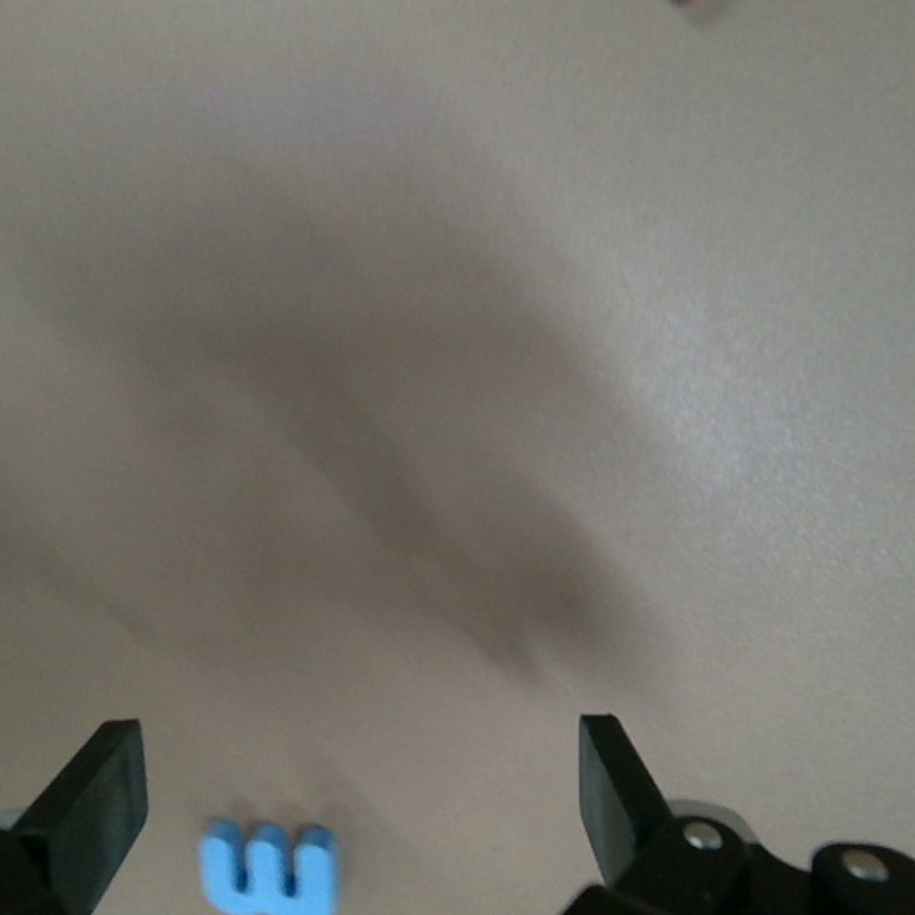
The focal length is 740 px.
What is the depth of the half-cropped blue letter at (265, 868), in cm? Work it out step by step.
Actual span ≈ 3.9 cm
Edge pixels: (201, 868), (338, 868)
Span in pixels = 338 - 201 = 137 px
Distance = focal length * actual span / span in pixels = 740 * 3.9 / 137 = 21.1 cm
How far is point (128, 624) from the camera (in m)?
0.20
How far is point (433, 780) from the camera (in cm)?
19.5
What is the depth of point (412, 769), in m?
0.20
